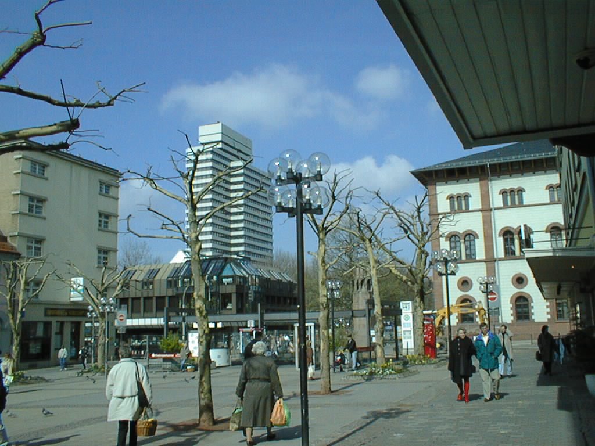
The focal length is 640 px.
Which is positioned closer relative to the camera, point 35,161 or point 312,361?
point 312,361

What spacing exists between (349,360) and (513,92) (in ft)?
88.6

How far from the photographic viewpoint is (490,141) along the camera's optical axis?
939 centimetres

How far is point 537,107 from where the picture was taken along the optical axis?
8195 millimetres

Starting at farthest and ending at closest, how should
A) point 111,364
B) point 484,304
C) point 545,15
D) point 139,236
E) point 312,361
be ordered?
point 484,304 → point 111,364 → point 312,361 → point 139,236 → point 545,15

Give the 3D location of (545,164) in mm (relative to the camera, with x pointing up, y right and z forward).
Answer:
(5932, 25232, 65500)

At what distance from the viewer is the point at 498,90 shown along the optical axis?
7520mm

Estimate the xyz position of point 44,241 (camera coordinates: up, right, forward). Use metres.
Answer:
(-1.42, -19.67, 50.12)

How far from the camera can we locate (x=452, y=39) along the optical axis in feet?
20.2

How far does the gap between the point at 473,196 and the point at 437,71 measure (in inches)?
2496

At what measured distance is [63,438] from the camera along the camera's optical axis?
12.8 metres

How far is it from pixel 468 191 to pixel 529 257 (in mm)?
51009

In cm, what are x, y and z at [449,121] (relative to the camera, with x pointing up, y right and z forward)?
(131, 196, 832)

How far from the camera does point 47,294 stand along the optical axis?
50.2 metres

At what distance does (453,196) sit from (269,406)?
60997 millimetres

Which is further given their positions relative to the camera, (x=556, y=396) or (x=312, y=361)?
(x=312, y=361)

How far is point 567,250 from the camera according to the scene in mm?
18344

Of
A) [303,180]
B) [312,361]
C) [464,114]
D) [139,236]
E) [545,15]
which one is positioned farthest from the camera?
[312,361]

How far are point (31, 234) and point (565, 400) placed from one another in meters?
42.9

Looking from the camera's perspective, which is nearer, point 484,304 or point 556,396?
point 556,396

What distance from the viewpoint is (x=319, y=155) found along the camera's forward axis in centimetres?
1239

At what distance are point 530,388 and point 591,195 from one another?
18.8 ft

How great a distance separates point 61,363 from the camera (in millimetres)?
44812
